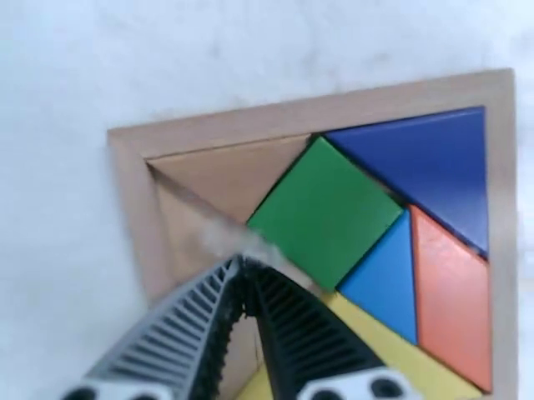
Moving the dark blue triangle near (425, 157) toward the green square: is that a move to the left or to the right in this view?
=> Left
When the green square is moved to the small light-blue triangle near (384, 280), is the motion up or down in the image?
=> Down
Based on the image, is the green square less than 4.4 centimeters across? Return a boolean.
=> True
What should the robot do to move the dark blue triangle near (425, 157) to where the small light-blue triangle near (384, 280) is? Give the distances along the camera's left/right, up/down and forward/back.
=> Left 0.8 centimeters, down 3.6 centimeters, forward 0.9 centimeters
